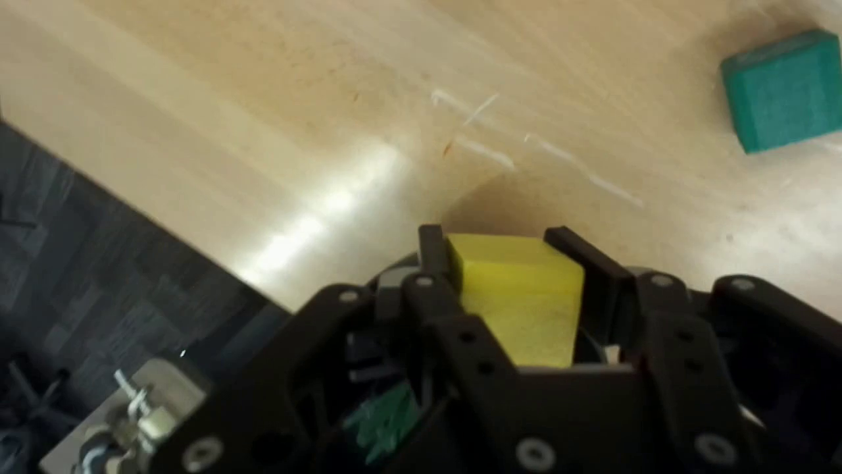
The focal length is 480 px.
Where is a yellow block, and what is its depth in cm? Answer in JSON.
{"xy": [521, 280], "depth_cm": 14.7}
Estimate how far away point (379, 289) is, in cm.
13.0
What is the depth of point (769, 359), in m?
0.100
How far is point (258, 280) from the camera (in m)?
0.446
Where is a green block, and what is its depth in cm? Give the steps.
Location: (781, 78)
Opposite edges: (775, 43), (801, 140)
Apparent size = sqrt((801 - 775)**2 + (140 - 43)**2) = 100 px
True size ~ 4.4 cm
Depth = focal length * true size / apparent size = 480 * 4.4 / 100 = 21.1 cm
